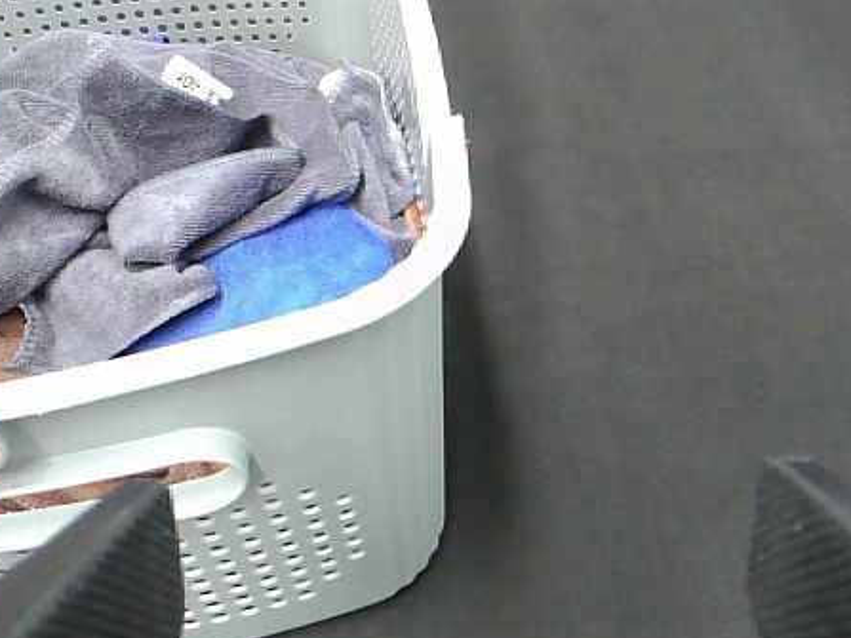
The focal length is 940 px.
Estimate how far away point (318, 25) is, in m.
0.55
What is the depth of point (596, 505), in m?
0.40
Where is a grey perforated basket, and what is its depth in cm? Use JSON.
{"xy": [316, 402], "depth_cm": 24.6}
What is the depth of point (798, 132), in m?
0.55
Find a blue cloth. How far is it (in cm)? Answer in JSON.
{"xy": [316, 256], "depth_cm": 40.9}
